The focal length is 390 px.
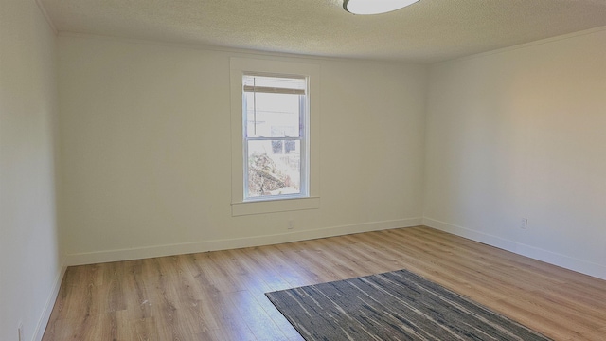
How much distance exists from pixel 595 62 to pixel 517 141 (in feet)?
3.46

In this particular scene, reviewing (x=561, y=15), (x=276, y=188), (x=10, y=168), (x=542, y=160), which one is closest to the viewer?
(x=10, y=168)

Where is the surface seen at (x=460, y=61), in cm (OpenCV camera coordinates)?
(203, -141, 498)

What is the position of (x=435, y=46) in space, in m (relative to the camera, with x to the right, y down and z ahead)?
(1.46, -1.37, 4.28)

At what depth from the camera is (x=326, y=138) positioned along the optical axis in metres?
4.98

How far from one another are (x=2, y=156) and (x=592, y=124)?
4.55m

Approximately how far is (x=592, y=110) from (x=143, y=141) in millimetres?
4430

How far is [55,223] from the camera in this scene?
132 inches

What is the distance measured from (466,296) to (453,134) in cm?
258

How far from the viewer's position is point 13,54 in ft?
6.89

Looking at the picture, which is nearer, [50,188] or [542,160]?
[50,188]

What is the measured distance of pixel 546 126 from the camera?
4039 mm

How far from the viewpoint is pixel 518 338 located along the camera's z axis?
2.54 meters

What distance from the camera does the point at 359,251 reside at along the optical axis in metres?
4.46

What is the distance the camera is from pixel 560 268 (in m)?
3.88

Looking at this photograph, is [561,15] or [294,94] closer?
[561,15]

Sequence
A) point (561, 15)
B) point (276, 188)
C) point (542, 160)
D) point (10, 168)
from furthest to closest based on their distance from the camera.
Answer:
1. point (276, 188)
2. point (542, 160)
3. point (561, 15)
4. point (10, 168)

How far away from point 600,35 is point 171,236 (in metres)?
4.66

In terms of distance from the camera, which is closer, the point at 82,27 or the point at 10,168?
the point at 10,168

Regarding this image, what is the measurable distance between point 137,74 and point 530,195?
439cm

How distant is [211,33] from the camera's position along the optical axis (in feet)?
12.1

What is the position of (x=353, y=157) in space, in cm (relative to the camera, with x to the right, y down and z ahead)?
(68, -17, 519)

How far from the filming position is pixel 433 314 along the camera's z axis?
2887 millimetres
